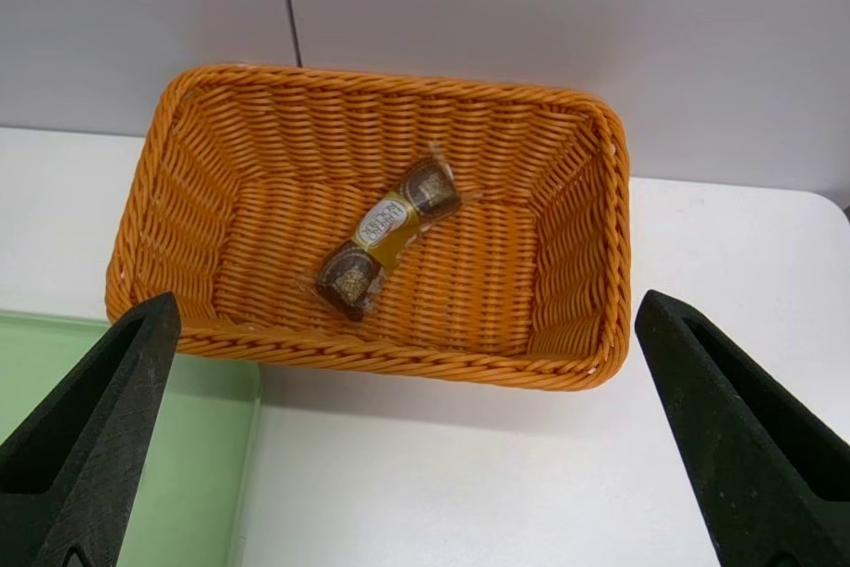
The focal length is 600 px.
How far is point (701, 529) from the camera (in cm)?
36.9
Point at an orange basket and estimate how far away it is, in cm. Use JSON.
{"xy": [367, 360], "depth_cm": 32.2}
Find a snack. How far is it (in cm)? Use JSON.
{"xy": [391, 232], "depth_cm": 39.0}
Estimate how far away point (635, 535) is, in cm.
37.1
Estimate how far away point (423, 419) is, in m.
0.40
